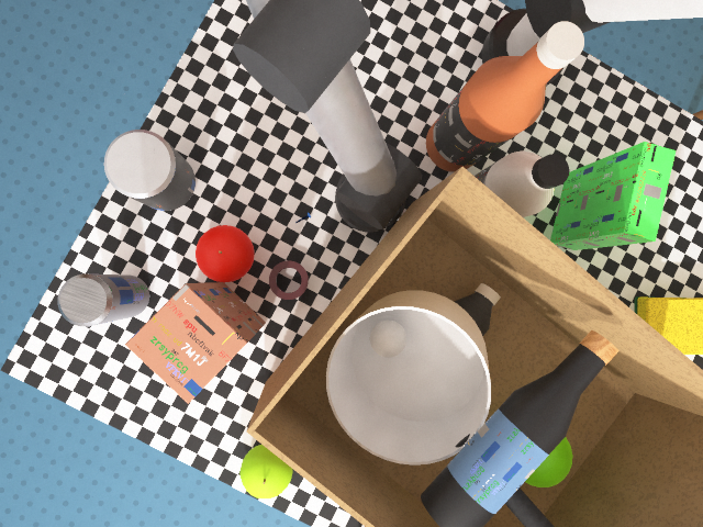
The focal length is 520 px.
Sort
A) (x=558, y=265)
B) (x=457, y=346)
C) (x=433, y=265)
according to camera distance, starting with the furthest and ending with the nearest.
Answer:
(x=433, y=265), (x=457, y=346), (x=558, y=265)

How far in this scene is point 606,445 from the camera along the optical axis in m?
0.679

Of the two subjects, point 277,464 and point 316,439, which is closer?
point 316,439

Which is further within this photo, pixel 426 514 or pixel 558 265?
pixel 426 514

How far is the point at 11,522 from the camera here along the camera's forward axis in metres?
1.510

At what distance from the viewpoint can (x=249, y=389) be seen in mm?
663

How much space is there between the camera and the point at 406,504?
1.994 ft

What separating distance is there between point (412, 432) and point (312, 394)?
13.7 centimetres

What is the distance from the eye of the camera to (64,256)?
154.6 cm

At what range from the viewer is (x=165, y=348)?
0.449 meters

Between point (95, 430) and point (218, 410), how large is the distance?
1101 millimetres

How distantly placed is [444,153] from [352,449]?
385 mm

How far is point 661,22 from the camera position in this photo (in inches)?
68.26

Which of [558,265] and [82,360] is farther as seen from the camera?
[82,360]

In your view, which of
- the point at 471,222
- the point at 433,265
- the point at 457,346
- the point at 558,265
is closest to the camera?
the point at 558,265

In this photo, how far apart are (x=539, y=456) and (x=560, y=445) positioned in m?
0.161

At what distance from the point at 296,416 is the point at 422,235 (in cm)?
27.8

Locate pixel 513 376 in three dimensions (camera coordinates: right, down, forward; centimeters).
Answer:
(21.4, 14.9, 69.0)

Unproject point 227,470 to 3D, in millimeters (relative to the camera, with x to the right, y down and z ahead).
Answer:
(-156, 261, 657)

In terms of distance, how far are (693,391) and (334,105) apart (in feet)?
1.512

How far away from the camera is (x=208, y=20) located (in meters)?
0.673

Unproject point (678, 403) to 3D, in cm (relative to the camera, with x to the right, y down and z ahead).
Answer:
(38.0, 16.3, 60.7)

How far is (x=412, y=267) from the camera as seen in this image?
2.240ft
